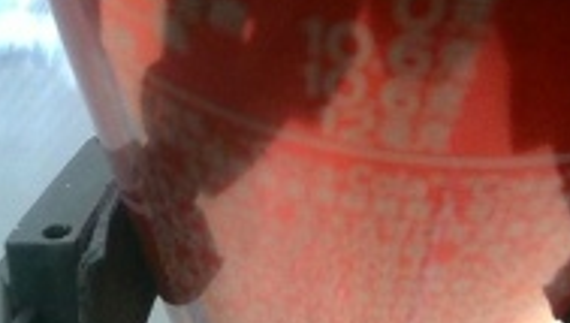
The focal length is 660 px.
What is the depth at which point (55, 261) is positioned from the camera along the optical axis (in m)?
0.07

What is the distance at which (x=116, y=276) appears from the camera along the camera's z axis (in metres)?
0.08

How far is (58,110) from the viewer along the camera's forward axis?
0.15 metres

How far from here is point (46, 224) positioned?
0.07 meters
